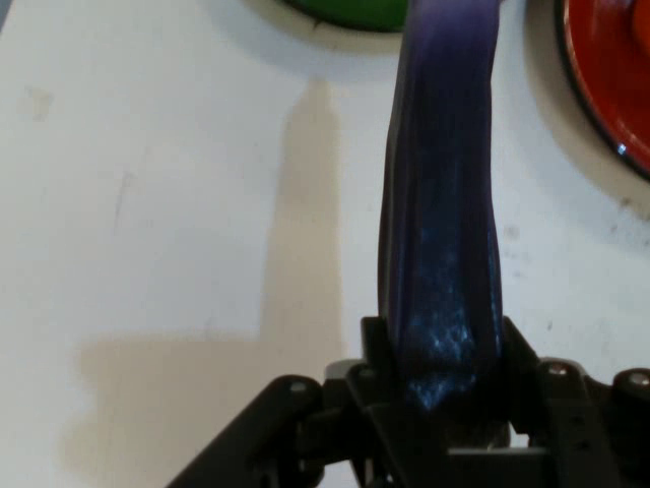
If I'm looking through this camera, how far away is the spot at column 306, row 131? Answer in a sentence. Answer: From the viewpoint of this photo, the spot at column 306, row 131 is 38.2 cm away.
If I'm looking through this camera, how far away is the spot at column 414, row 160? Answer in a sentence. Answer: From the viewpoint of this photo, the spot at column 414, row 160 is 16.6 cm away.
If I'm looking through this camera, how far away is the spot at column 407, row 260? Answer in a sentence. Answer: From the viewpoint of this photo, the spot at column 407, row 260 is 16.1 cm away.
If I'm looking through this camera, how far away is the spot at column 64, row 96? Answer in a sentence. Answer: From the viewpoint of this photo, the spot at column 64, row 96 is 38.3 cm away.
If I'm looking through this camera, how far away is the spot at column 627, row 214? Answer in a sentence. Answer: From the viewpoint of this photo, the spot at column 627, row 214 is 37.6 cm away.
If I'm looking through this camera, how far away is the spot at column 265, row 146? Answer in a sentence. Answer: From the viewpoint of this photo, the spot at column 265, row 146 is 38.1 cm away.
